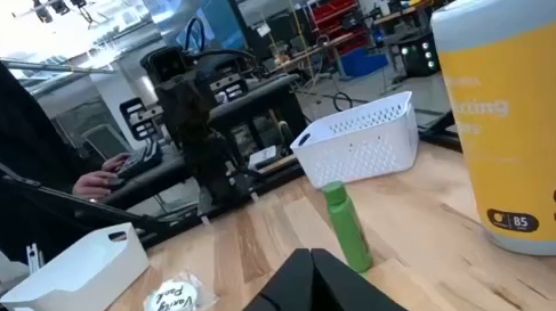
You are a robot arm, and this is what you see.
(1) Moving sideways at a steady speed, the white packet near [182, 299] would exit the picture slowest by heading which way, right or left?
Solution: right
(2) On which side of the white packet near [182, 299], left or right as the camera sees it, should a brace go so it doesn't tip when the gripper pushes it sideways?
Solution: left
